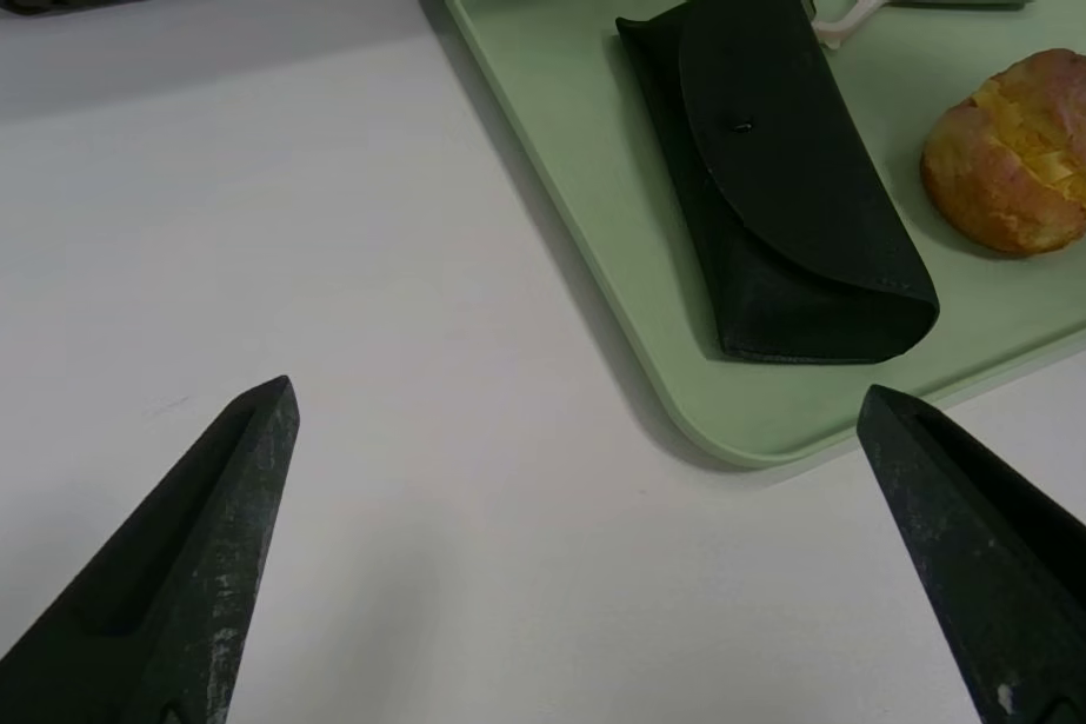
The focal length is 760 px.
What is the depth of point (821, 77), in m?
0.284
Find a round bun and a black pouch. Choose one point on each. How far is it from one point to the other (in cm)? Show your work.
Round bun: at (1040, 151), depth ≈ 27.7 cm
Black pouch: at (787, 212), depth ≈ 25.8 cm
Gap across the image ≈ 10.5 cm
Depth gap = 27.7 - 25.8 = 1.9 cm
Distance = √(gap across the image² + depth gap²) = √(10.5² + 1.9²) = 10.7 cm
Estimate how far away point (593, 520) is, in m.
0.243
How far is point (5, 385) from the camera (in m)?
0.231
